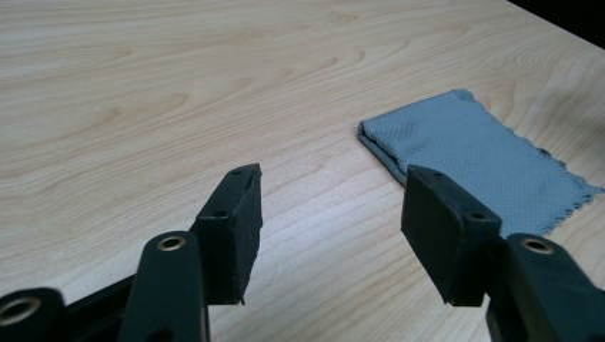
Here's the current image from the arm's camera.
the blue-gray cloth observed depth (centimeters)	23.0
